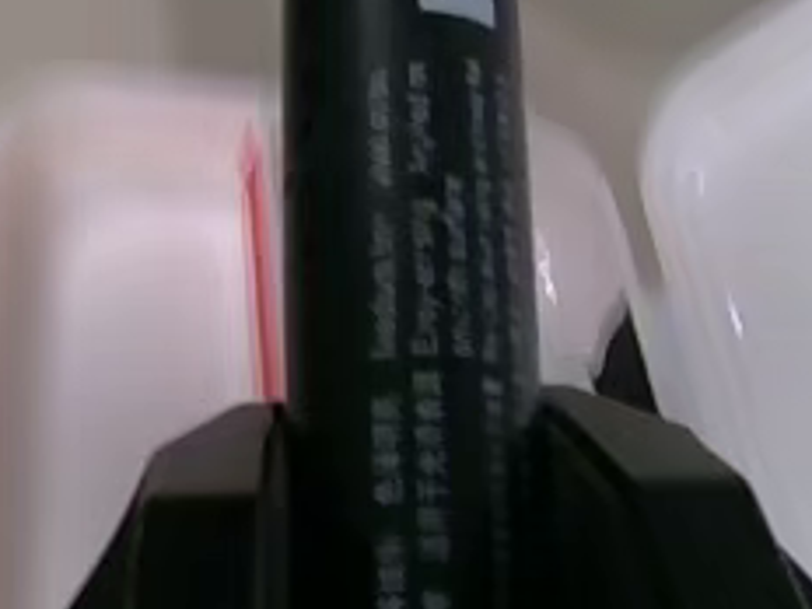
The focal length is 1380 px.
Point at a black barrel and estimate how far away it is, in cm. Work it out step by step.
Position in the image: (407, 155)
Opposite edges: (285, 246), (530, 246)
Size in pixels = 530 - 285 = 245 px
True size ≈ 1.7 cm
Distance from the camera = focal length × true size / size in pixels = 1380 × 1.7 / 245 = 9.6 cm
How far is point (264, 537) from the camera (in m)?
0.072
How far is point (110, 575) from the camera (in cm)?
7.3
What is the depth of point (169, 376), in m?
0.180
